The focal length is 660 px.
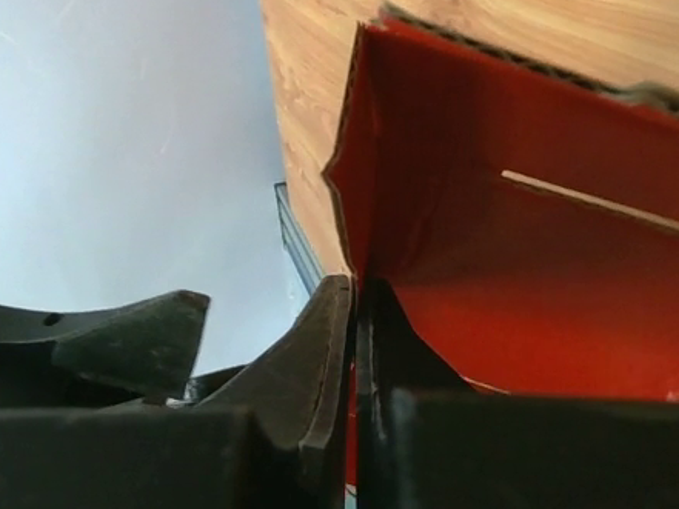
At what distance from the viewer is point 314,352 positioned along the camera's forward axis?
9.9 centimetres

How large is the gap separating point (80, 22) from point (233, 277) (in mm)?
329

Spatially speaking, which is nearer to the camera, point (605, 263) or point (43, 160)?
point (605, 263)

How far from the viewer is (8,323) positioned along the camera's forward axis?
29.6 centimetres

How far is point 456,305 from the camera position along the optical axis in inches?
6.31

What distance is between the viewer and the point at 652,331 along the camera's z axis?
0.154 meters

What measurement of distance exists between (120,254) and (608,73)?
0.663 m

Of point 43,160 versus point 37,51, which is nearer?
point 37,51

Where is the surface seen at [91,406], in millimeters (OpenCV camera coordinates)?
(-110, 67, 299)

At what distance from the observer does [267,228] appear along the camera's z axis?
2.544 ft

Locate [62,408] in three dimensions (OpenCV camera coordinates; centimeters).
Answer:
(-12.1, 6.7, 29.3)

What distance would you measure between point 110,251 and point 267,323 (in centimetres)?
21.4

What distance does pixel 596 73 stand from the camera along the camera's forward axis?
0.158 m

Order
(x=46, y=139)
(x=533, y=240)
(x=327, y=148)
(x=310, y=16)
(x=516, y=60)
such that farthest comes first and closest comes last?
(x=46, y=139)
(x=327, y=148)
(x=310, y=16)
(x=516, y=60)
(x=533, y=240)

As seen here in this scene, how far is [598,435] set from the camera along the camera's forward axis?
3.3 centimetres

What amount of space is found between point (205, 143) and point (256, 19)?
0.465 feet

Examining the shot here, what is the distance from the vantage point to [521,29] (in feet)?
0.608

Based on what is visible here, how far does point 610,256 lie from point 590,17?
0.194 feet

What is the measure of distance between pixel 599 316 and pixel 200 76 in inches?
22.92

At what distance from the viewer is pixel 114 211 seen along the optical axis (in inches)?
28.06

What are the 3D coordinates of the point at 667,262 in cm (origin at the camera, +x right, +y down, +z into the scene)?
(6.9, 0.2, 13.7)

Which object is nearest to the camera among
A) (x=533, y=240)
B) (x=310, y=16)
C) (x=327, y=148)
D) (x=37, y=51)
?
(x=533, y=240)

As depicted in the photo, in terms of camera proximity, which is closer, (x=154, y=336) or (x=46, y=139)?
(x=154, y=336)
